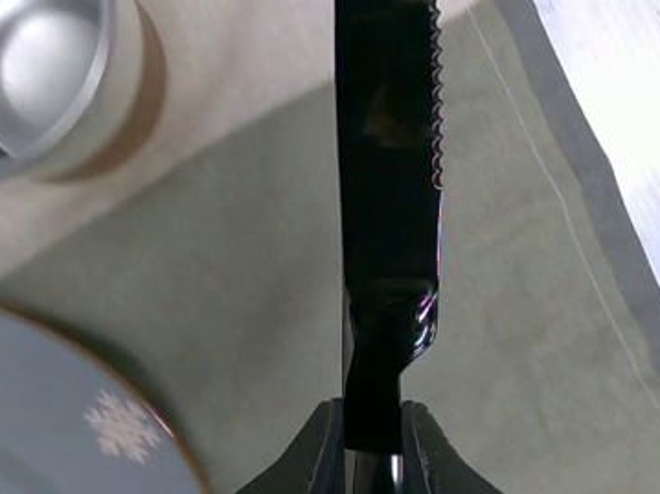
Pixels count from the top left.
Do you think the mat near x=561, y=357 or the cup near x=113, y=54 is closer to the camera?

It's the cup.

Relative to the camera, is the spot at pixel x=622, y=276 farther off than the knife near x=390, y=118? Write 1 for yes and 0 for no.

1

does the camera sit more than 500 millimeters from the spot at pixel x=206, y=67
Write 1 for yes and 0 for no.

0

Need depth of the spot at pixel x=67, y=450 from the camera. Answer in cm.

The camera is 23.5 centimeters from the spot at pixel x=67, y=450.

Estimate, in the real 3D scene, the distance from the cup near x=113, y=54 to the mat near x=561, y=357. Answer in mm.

It's about 166 millimeters.

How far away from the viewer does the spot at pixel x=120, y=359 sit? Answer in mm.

Roughly 238 millimeters from the viewpoint.

